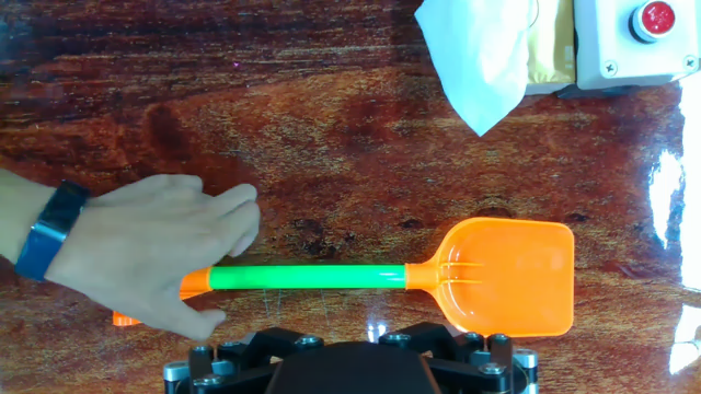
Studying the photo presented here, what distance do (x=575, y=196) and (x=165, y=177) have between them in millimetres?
348

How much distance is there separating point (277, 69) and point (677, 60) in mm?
315

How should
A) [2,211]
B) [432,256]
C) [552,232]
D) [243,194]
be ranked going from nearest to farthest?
1. [2,211]
2. [243,194]
3. [552,232]
4. [432,256]

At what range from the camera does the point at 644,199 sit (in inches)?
17.66

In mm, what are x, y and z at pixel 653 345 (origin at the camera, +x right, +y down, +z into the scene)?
(271, 129, 450)

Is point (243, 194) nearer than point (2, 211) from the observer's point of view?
No

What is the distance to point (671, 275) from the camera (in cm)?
44.9

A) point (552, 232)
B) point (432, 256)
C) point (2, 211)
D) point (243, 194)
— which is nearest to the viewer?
point (2, 211)

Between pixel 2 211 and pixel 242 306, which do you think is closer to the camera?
pixel 2 211

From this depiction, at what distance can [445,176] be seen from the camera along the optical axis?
0.446 m

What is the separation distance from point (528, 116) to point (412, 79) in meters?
0.110

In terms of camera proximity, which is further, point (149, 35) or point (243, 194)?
point (149, 35)

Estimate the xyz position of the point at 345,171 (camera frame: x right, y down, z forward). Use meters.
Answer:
(-0.008, -0.029, 0.445)

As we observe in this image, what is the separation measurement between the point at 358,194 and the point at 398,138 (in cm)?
6.2

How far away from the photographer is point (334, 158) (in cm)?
44.4

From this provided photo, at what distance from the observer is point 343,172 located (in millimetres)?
445

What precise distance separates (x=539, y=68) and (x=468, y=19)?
6.8cm

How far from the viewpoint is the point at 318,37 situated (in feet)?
1.449

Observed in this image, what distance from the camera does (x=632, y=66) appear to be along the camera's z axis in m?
0.361

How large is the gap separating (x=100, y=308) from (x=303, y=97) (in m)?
0.261

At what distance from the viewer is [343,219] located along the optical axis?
445mm

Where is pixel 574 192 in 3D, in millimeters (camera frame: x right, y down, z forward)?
(198, -11, 448)

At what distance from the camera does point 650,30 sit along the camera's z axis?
1.147 feet
